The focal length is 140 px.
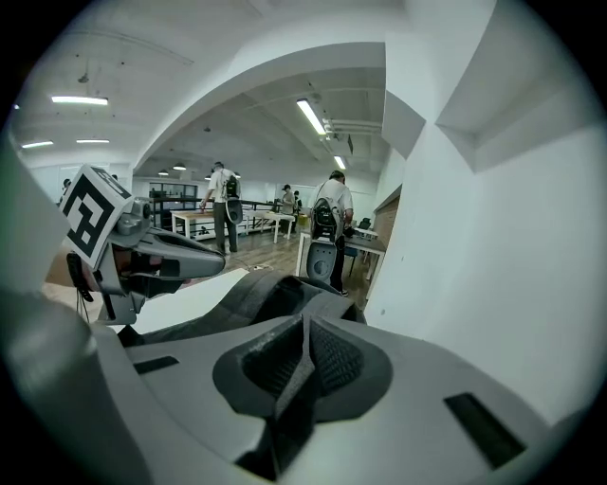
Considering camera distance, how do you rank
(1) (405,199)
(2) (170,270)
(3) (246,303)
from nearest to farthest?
1. (2) (170,270)
2. (3) (246,303)
3. (1) (405,199)

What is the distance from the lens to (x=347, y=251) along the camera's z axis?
2.734m

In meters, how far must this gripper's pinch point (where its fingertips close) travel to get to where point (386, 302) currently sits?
0.576

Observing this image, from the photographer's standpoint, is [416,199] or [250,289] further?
[416,199]

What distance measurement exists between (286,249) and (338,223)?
2.774 metres

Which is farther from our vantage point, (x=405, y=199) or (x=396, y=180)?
(x=396, y=180)

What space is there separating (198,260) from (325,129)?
11.917 ft

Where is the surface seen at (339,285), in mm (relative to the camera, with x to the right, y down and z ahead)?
(514, 575, 1998)

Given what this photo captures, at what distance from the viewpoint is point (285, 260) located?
11.014 feet

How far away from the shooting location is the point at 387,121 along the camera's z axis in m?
0.535

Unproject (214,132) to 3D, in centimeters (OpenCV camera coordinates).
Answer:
(-262.5, -338.1, 319.8)

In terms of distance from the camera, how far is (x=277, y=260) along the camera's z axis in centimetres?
322.4

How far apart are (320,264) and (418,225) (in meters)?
1.333

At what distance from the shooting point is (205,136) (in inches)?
131.77

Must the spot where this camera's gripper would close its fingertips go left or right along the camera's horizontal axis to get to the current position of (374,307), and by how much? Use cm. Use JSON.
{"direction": "right", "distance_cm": 40.2}

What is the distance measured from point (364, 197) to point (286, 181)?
3285mm

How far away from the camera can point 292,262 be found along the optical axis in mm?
3249

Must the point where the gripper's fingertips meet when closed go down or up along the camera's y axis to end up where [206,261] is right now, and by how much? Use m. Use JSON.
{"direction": "up", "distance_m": 0.036}

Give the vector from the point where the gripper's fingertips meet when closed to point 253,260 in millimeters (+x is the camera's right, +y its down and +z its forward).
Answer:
(-1089, 263, 2964)

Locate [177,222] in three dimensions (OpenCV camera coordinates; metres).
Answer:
(-3.172, -0.600, 2.932)

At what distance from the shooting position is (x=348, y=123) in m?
2.209

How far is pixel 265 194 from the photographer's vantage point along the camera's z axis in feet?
18.550

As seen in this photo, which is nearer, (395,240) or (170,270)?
(170,270)

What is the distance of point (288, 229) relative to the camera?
5096mm

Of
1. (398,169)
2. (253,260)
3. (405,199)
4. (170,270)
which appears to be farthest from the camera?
(253,260)

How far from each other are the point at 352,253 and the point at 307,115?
286.8cm

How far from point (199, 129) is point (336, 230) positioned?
4.835 meters
